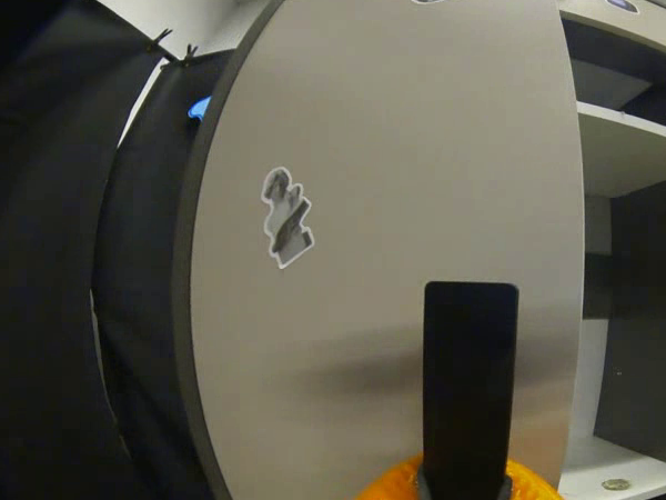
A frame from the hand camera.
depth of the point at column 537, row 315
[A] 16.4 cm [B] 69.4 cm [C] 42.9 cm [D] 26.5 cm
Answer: [A]
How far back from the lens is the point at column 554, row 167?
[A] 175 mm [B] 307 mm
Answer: [A]
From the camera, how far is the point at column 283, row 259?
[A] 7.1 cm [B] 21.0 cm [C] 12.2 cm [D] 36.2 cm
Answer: [B]
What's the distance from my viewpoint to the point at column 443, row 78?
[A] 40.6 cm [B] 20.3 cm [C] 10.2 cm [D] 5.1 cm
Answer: [B]
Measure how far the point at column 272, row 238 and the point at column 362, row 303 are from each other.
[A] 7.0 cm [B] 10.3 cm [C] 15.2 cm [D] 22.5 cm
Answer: [A]
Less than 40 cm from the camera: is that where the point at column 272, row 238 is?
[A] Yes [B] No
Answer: [A]
